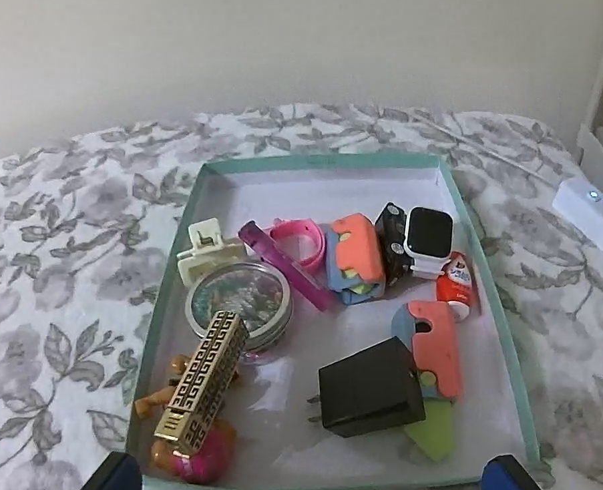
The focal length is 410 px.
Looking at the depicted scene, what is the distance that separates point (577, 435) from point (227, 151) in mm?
432

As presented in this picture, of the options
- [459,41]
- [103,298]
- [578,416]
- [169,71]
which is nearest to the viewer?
[578,416]

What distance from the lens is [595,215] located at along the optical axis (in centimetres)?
32.4

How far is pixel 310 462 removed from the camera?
20.8 centimetres

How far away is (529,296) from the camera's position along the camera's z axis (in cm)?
28.8

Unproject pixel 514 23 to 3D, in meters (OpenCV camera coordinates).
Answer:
(0.276, -0.317, 0.446)

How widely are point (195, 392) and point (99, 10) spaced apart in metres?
0.55

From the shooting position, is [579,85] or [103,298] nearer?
[103,298]

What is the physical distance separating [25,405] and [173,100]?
44.8 centimetres

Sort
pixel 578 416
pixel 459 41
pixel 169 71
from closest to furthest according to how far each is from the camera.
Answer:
pixel 578 416
pixel 459 41
pixel 169 71

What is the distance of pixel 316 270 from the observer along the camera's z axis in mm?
309

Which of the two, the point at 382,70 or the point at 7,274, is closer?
the point at 7,274

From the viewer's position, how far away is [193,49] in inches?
19.96

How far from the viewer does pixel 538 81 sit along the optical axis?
492mm

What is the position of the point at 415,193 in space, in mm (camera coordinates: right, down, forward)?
(107, -52, 379)

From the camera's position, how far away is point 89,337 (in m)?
0.29

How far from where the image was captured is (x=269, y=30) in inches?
19.31

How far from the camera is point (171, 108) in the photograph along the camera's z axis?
0.56m

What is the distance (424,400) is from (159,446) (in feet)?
0.50

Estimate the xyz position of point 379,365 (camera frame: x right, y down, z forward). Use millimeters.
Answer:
(41, 62, 205)

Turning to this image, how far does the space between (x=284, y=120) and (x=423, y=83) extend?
0.20 m

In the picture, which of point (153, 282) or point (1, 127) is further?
point (1, 127)

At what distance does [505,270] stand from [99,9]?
1.950ft
